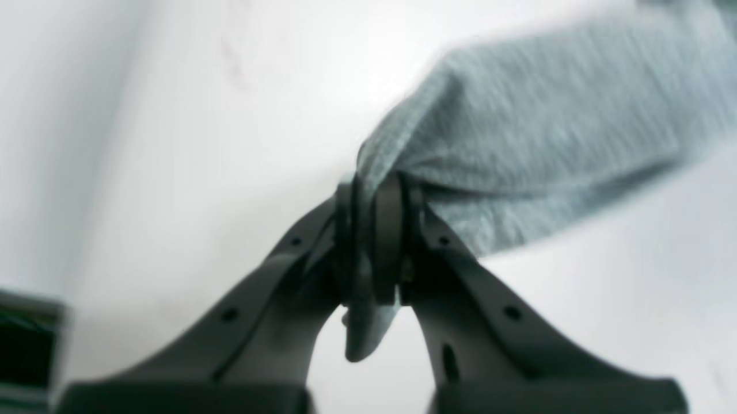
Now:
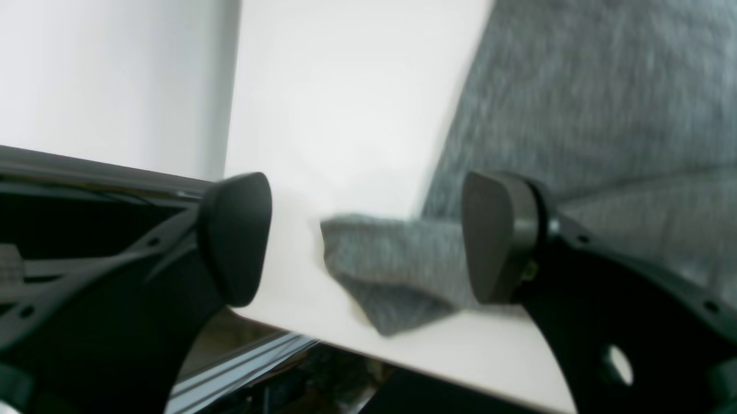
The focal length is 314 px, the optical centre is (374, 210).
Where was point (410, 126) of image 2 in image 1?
[243, 237]
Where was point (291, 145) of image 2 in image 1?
[139, 256]
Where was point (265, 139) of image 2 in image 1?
[115, 251]
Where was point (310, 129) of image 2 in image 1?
[159, 241]
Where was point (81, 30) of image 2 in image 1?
out of view
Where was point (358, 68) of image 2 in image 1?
[209, 187]
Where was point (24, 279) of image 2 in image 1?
out of view
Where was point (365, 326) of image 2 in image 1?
out of view
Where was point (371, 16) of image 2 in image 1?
[224, 148]
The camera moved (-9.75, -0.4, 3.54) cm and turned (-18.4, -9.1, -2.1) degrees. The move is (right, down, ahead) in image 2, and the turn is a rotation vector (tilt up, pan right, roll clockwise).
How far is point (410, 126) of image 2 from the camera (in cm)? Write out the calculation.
In image 1: (243, 237)
Lens distortion: small
Without the rotation = (243, 237) rotated by (18.4, 9.1, 2.1) degrees = (297, 132)
Disparity in x = 297 - 410 = -113 px
Pixels from centre = 297 - 374 = -77 px
Depth = (focal length × move right - pixels from centre × move ahead) / disparity = (314 × (-9.75) - (-77) × 3.54) / (-113) = (-3061.5 - (-272.58)) / (-113) = -2788.92 / (-113) = 24.7 cm
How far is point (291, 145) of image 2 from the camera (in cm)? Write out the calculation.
In image 1: (139, 256)
Lens distortion: small
Without the rotation = (139, 256) rotated by (18.4, 9.1, 2.1) degrees = (208, 147)
Disparity in x = 208 - 291 = -83 px
Pixels from centre = 208 - 374 = -166 px
Depth = (focal length × move right - pixels from centre × move ahead) / disparity = (314 × (-9.75) - (-166) × 3.54) / (-83) = (-3061.5 - (-587.64)) / (-83) = -2473.86 / (-83) = 29.8 cm
